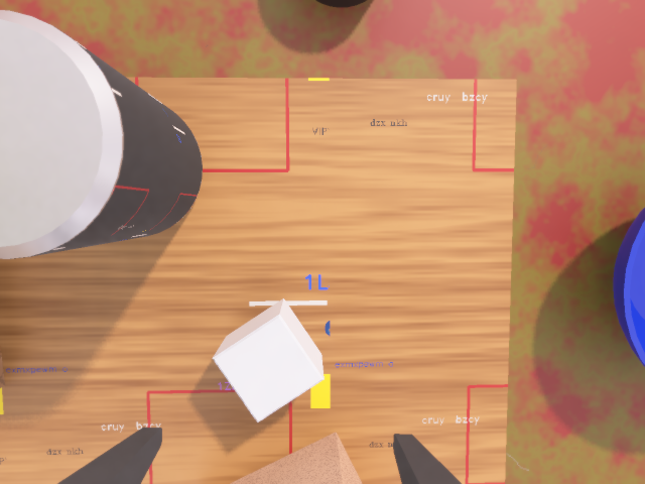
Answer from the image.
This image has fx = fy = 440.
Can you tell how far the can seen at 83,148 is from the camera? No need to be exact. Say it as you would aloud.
thirteen centimetres
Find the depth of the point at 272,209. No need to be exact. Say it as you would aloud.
twenty-four centimetres
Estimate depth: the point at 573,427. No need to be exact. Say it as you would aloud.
twenty-six centimetres
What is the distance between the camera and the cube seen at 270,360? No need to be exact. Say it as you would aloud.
twenty-one centimetres
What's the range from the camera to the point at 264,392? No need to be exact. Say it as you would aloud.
twenty-one centimetres
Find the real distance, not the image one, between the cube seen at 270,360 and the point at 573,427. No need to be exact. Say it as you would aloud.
nineteen centimetres
